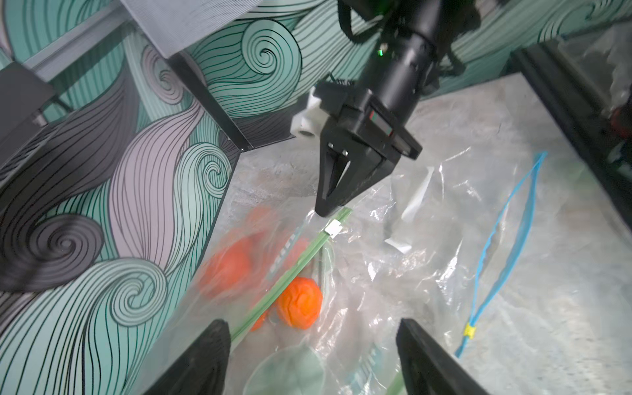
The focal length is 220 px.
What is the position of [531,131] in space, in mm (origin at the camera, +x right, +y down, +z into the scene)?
(368, -107, 371)

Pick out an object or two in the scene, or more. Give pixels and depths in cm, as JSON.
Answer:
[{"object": "orange", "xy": [299, 302], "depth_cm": 33.6}]

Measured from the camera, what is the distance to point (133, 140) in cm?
46.2

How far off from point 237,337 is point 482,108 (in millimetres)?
545

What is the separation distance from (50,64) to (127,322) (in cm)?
42.0

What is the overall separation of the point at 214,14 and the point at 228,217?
39.5 cm

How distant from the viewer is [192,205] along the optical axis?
567 millimetres

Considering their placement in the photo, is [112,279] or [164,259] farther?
[164,259]

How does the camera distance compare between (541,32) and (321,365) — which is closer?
(321,365)

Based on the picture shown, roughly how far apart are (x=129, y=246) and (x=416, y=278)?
0.53 m

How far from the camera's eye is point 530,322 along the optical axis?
259mm

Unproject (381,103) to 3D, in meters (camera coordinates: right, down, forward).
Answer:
(0.051, -0.066, 0.163)

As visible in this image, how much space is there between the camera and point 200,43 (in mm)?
529

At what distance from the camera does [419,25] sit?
0.549 ft

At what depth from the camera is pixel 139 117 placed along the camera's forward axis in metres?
0.48

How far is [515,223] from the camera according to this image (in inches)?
12.35

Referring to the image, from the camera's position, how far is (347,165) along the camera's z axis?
21.4 cm

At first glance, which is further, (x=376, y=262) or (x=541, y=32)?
(x=541, y=32)
